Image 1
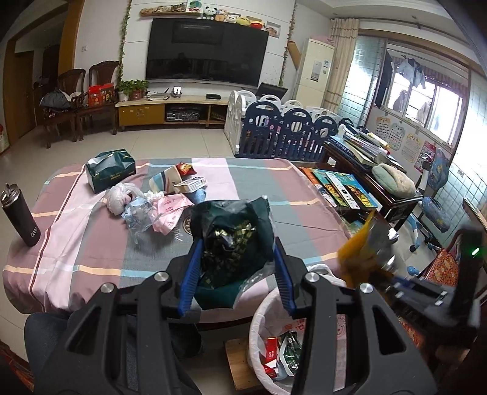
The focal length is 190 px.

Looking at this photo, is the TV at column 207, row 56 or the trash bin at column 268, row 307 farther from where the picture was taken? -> That would be the TV.
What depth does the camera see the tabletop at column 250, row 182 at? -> 0.622 m, roughly.
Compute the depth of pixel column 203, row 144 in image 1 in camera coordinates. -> Looks like 2.041 m.
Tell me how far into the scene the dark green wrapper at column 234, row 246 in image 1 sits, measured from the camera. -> Looks like 0.101 m.
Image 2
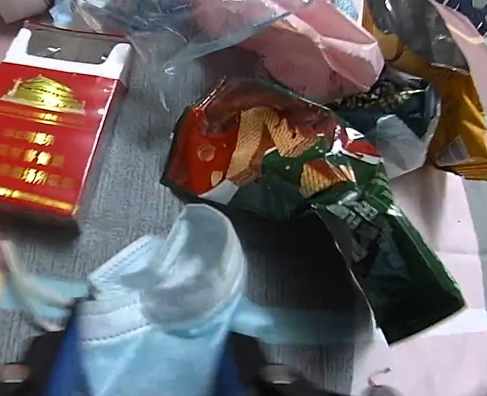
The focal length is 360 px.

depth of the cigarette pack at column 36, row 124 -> Roughly 0.120 m from the viewpoint.
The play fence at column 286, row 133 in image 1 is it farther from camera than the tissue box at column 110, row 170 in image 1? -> Yes
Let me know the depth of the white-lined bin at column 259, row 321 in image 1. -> Maybe 0.262 m.
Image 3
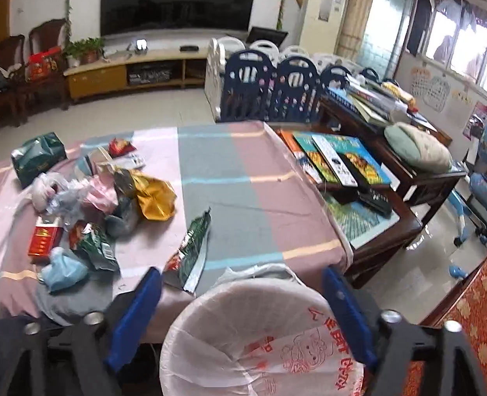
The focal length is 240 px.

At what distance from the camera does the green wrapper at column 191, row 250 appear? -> It's about 0.362 m away.
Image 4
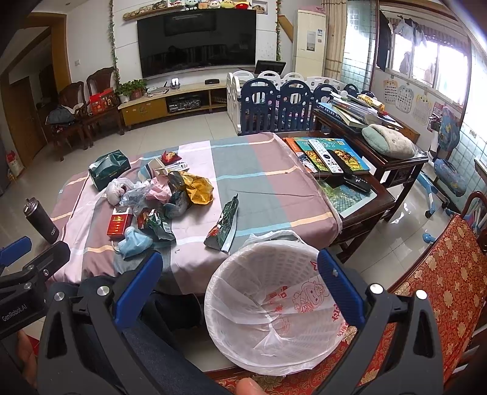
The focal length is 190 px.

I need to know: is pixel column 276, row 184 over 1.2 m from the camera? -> No
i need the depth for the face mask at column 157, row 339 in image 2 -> That's 0.102 m.
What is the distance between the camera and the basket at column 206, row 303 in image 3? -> Estimated at 0.321 m.
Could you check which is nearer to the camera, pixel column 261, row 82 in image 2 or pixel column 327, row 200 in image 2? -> That would be pixel column 327, row 200 in image 2.
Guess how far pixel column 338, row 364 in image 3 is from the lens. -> I'd estimate 0.289 m.
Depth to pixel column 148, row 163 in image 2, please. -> Approximately 0.157 m.
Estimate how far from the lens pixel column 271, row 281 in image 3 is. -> The depth is 0.355 m.
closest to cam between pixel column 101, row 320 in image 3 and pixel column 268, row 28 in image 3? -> Pixel column 101, row 320 in image 3 is the nearer one.
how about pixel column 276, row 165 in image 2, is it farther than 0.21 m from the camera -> No
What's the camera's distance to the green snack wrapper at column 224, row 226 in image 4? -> About 0.410 m.
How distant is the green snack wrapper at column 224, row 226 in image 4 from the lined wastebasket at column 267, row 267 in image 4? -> My estimate is 0.149 m.
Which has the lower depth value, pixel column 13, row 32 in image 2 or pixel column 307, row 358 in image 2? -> Pixel column 307, row 358 in image 2 is nearer the lens.
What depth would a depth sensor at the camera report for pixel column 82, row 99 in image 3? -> Roughly 2.040 m.
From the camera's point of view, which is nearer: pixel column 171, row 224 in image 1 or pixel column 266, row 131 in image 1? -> It's pixel column 171, row 224 in image 1.
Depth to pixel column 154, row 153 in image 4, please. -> That's 0.709 m.
